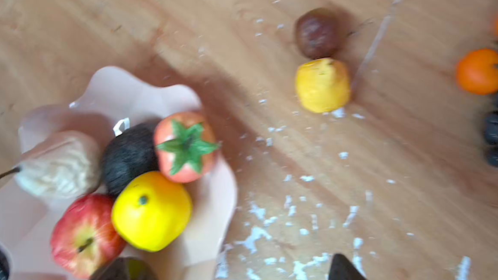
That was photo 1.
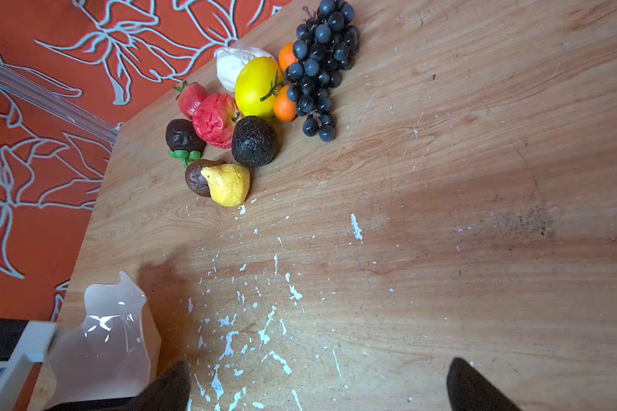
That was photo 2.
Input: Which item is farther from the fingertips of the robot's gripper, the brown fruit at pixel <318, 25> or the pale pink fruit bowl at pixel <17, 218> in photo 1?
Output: pale pink fruit bowl
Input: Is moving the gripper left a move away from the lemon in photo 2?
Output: No.
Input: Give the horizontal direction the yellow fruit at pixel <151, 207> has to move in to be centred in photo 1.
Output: right
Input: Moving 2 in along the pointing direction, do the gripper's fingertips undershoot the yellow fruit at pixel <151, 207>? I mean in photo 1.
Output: Yes.
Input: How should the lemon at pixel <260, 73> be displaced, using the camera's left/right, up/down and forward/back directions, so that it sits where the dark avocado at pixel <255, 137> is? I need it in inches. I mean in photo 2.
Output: 0.0 left, then 3.4 down, then 1.2 back
